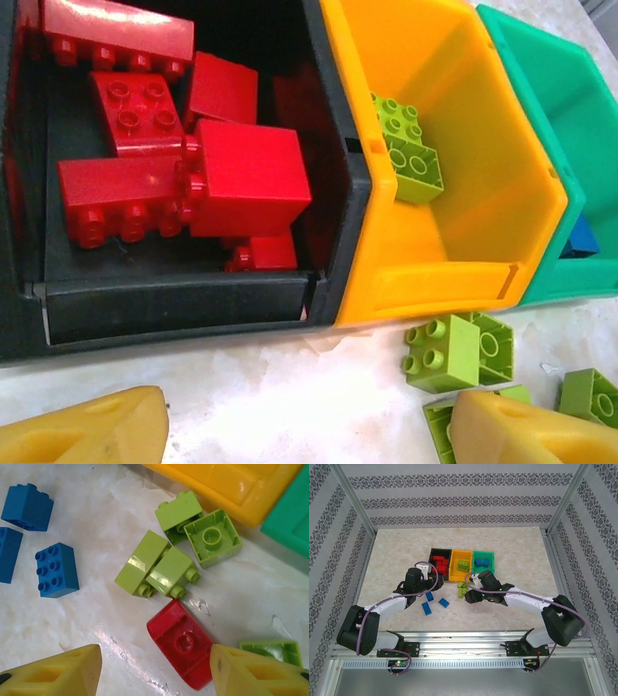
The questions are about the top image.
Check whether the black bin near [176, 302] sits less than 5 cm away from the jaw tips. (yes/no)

No.

